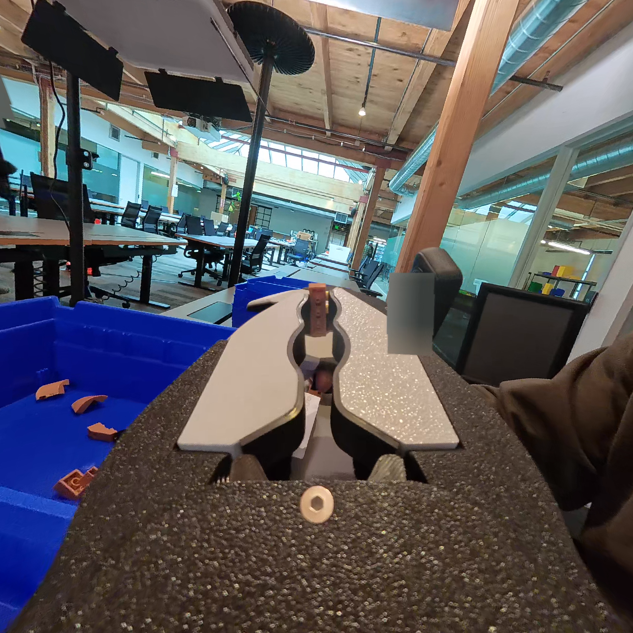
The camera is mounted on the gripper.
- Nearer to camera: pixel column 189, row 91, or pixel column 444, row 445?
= pixel column 444, row 445
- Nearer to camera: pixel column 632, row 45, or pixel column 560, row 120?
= pixel column 632, row 45
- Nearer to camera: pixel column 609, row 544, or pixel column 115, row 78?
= pixel column 609, row 544
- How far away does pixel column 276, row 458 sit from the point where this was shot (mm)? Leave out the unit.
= 74
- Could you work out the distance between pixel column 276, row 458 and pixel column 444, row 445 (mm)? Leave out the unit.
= 42
